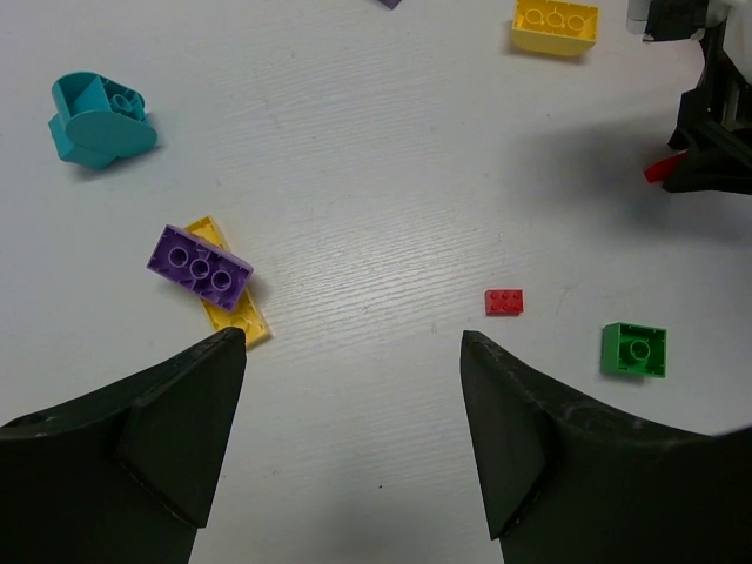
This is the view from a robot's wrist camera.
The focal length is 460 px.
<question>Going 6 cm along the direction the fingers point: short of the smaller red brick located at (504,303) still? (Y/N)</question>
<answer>Y</answer>
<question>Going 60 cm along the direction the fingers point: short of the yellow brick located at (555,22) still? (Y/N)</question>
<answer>N</answer>
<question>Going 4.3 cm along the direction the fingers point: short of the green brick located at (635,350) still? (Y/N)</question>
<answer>Y</answer>
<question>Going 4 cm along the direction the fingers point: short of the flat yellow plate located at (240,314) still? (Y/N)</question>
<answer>Y</answer>
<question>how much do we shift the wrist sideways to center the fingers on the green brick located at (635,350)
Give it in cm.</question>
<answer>18.5 cm right</answer>
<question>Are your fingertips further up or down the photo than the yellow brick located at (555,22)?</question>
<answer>down</answer>
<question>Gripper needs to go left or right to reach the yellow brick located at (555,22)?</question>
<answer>right</answer>
